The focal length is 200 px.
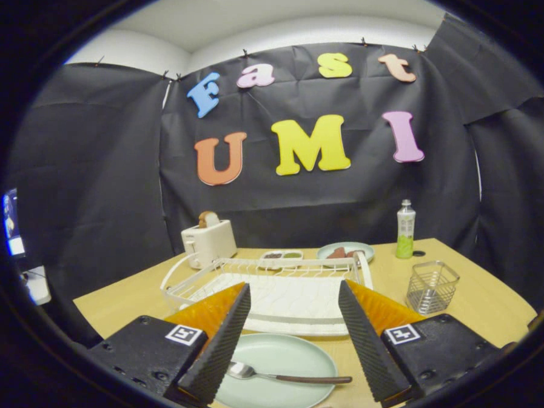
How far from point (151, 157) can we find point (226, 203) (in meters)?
0.570

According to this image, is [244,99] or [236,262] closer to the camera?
[236,262]

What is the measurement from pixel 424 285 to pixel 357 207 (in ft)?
2.136

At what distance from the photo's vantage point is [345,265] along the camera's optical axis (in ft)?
1.724

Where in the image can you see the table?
(484, 300)

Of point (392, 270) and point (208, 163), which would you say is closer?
point (392, 270)

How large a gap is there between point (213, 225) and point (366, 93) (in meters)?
1.033

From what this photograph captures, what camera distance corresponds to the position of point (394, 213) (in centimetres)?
78.8

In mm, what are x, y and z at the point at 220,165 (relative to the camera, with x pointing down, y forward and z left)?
(-230, 994, 276)

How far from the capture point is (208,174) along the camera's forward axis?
100.8cm

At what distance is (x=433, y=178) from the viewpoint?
701 mm

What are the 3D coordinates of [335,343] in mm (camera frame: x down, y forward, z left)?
(265, 228, -95)

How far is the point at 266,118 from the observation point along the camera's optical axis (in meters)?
0.917

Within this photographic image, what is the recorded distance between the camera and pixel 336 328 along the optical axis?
0.837 feet

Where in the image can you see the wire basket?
(432, 287)

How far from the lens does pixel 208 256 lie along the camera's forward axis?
0.618 m

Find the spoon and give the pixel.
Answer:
(318, 380)

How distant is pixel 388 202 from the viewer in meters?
0.794

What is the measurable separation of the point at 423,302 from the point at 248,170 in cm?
92.2

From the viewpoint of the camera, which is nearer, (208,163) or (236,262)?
(236,262)

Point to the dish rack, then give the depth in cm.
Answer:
[272, 285], 47.6 cm
